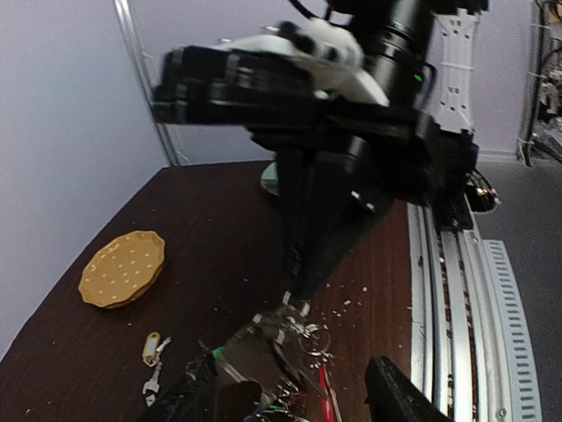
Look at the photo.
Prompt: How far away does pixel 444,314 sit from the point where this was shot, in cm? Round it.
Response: ~33 centimeters

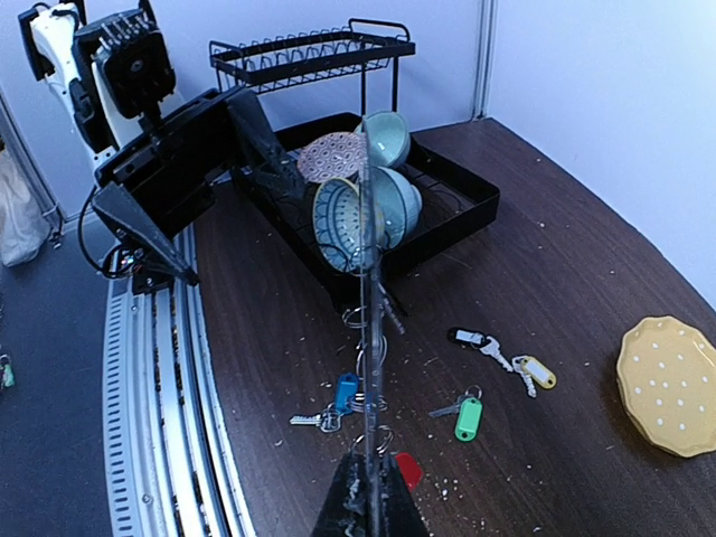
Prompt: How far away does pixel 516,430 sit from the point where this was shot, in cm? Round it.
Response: ~35 centimeters

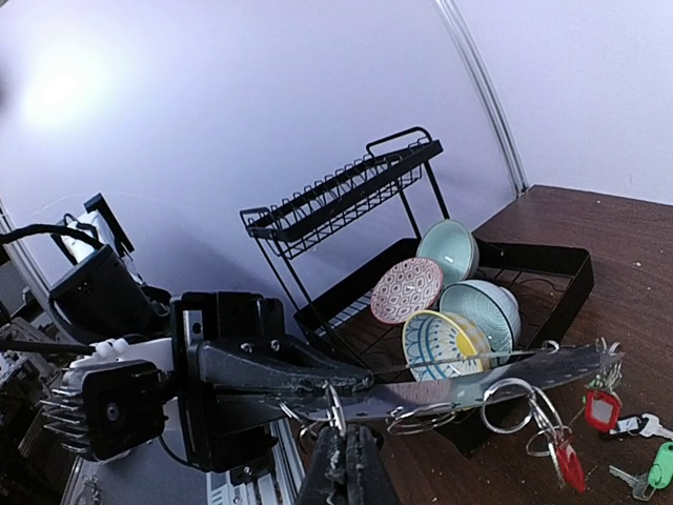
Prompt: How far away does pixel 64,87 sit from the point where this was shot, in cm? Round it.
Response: ~46 centimeters

